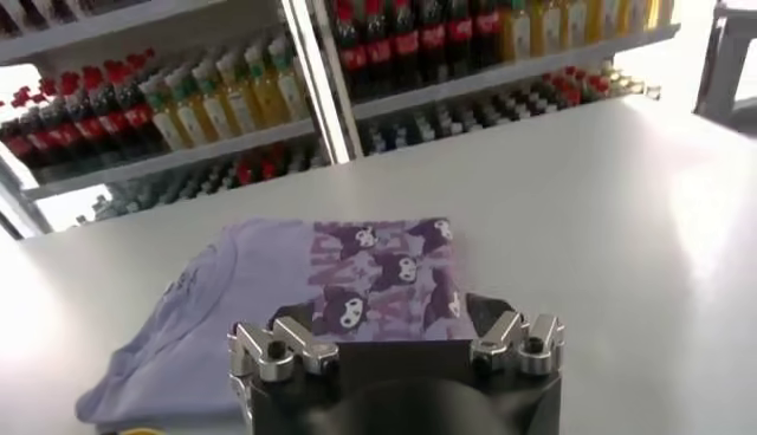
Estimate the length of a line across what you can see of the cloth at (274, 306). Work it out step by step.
Real size ~ 32.4 cm
Edges: (111, 358), (451, 250)
Size in pixels = sqrt((451 - 111)**2 + (358 - 250)**2) = 357 px
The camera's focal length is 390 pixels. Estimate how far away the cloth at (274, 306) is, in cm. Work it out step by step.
Depth = focal length * real size / size in pixels = 390 * 32.4 / 357 = 35.4 cm
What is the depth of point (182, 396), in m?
0.294
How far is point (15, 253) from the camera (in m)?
0.626
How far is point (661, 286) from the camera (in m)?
0.265
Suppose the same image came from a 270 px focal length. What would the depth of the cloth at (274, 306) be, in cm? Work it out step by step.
Depth = focal length * real size / size in pixels = 270 * 32.4 / 357 = 24.5 cm
